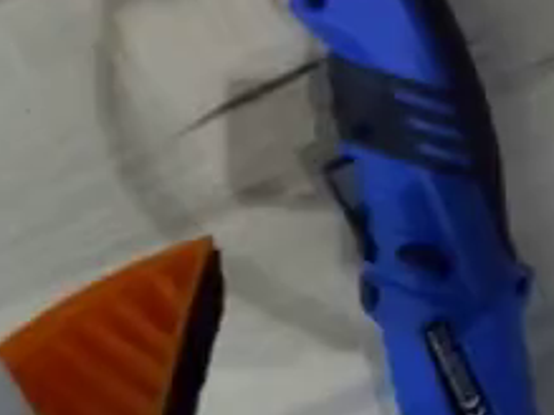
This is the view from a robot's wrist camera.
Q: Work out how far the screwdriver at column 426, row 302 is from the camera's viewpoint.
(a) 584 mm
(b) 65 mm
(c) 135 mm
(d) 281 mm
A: (d)
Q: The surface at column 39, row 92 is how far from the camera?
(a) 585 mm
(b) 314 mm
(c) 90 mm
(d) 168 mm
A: (b)
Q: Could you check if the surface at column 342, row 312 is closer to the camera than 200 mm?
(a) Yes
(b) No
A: (b)
